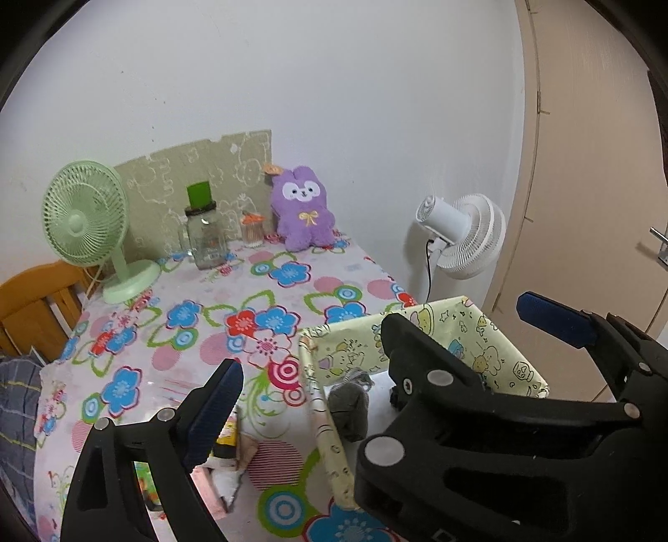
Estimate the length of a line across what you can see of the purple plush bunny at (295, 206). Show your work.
Real span ≈ 12.5 cm
Edges: (273, 210), (326, 201)
Span in pixels = √((326 − 273)² + (210 − 201)²) = 54 px
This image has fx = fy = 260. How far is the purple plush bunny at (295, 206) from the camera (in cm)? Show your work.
Depth = focal length × real span ÷ span in pixels = 260 × 12.5 ÷ 54 = 60.2 cm
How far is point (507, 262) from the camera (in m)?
1.051
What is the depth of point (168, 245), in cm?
57.3
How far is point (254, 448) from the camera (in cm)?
20.8
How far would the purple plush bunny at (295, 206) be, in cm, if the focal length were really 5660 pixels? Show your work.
Depth = focal length × real span ÷ span in pixels = 5660 × 12.5 ÷ 54 = 1310.2 cm
